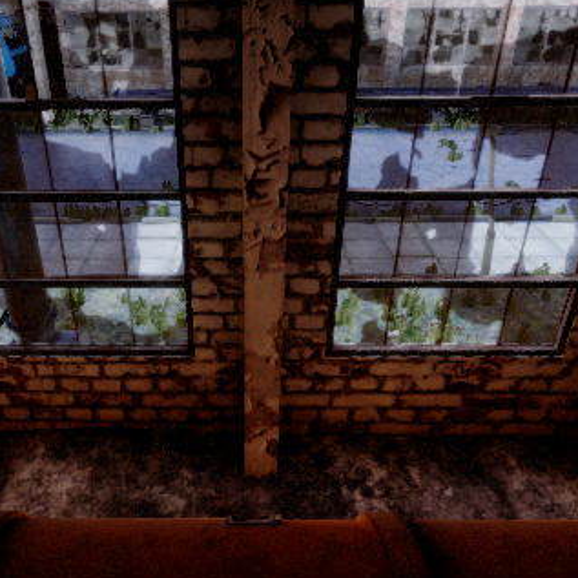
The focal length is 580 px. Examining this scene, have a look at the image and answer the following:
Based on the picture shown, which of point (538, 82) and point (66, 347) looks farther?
point (538, 82)

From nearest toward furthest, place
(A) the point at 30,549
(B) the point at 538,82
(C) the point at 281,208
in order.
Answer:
1. (A) the point at 30,549
2. (C) the point at 281,208
3. (B) the point at 538,82

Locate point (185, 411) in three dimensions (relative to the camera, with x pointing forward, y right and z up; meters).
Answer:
(7.57, -1.40, -1.60)

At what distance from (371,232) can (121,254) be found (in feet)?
20.2

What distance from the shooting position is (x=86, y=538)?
404 centimetres

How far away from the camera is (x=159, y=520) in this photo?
443 cm

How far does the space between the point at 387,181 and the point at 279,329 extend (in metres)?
12.9

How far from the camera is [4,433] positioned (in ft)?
24.6

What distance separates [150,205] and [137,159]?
4.41 metres

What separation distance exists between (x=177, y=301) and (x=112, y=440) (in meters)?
4.51

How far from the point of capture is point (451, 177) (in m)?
18.5

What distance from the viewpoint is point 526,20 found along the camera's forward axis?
4777 cm

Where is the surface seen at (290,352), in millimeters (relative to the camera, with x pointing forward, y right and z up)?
(7206, -20, -783)

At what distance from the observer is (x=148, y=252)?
13411 mm

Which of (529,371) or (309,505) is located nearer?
(309,505)

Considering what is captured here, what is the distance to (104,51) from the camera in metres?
29.2

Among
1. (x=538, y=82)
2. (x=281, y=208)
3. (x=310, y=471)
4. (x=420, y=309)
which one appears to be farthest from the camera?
(x=538, y=82)

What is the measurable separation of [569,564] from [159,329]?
7656mm

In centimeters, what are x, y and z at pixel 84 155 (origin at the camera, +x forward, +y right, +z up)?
(1955, -716, 461)

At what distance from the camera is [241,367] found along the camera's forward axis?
7.27 meters

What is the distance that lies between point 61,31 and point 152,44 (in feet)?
35.0

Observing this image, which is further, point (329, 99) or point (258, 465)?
point (258, 465)

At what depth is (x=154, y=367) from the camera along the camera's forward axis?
718 centimetres
